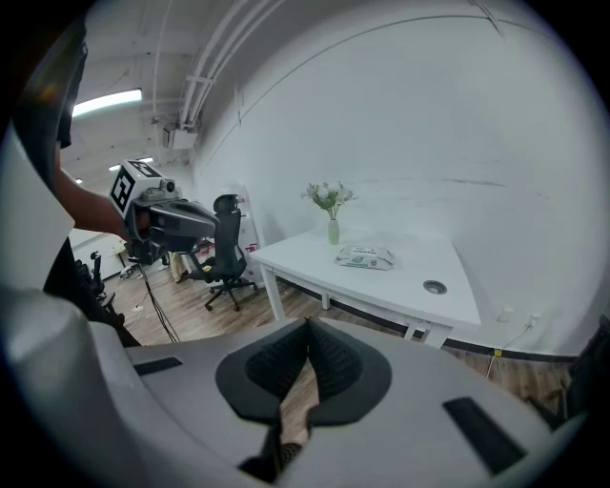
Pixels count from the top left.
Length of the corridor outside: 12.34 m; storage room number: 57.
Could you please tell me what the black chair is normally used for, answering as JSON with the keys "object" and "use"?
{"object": "black chair", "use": "sitting on"}
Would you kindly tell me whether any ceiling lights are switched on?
Yes, there are ceiling lights switched on.
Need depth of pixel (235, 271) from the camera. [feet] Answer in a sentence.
The camera is separated from pixel (235, 271) by 5.1 feet.
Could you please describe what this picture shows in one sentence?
A wide-angle view of a room shows a white table against a white wall, with a vase of flowers and a soft pack on it, a black gripper in the foreground, and a person's arm with a device at the left.
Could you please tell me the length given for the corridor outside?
The corridor outside is given as 12.34 m long.
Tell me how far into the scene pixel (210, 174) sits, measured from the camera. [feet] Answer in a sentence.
The depth of pixel (210, 174) is 9.8 feet.
